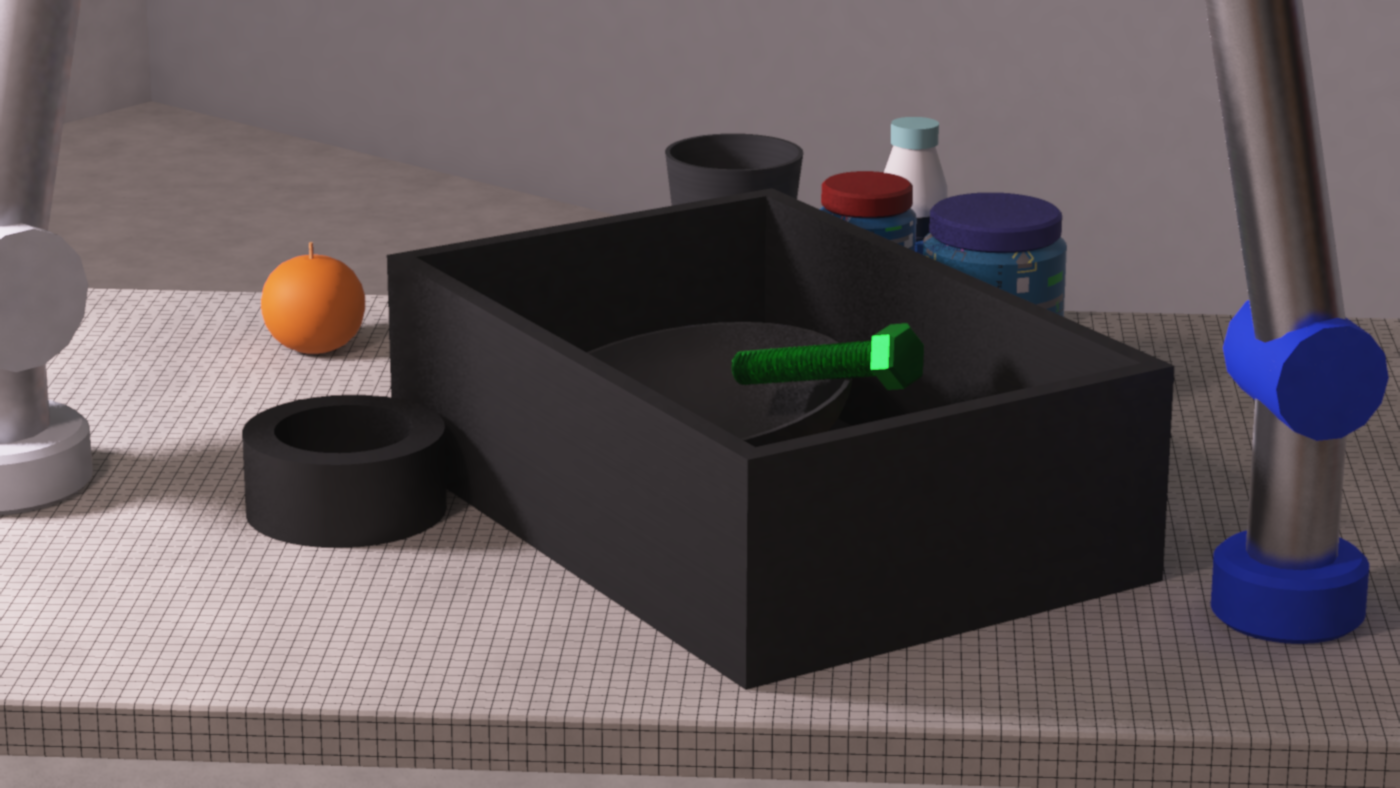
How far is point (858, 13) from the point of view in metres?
4.796

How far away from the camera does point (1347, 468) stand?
6.203 ft

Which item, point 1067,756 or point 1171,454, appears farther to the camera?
point 1171,454

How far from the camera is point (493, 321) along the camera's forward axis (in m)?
1.768

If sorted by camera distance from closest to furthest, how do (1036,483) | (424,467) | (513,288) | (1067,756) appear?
(1067,756) < (1036,483) < (424,467) < (513,288)

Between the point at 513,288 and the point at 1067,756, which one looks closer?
the point at 1067,756

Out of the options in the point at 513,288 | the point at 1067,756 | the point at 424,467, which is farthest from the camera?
the point at 513,288

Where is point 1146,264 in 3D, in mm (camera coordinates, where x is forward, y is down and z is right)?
(4587, -180, 621)

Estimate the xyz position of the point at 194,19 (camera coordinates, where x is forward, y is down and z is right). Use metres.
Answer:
(5.735, -0.651, -0.878)

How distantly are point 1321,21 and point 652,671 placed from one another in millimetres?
2879

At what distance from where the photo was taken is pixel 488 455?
1802mm

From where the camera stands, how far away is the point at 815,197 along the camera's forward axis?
4939 millimetres

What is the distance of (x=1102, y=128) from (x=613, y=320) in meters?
2.714

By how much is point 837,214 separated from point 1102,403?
0.356m

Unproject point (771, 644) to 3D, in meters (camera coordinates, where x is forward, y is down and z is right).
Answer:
(1.606, 0.122, 0.035)

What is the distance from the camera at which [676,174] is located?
6.841ft

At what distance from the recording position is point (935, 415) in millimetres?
1623

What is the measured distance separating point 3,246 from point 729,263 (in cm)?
44.4

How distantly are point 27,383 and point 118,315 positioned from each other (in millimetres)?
326

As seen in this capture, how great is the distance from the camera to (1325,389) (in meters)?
1.617

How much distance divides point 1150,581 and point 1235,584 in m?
0.076

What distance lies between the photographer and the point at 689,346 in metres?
1.923

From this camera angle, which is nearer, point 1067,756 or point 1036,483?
point 1067,756
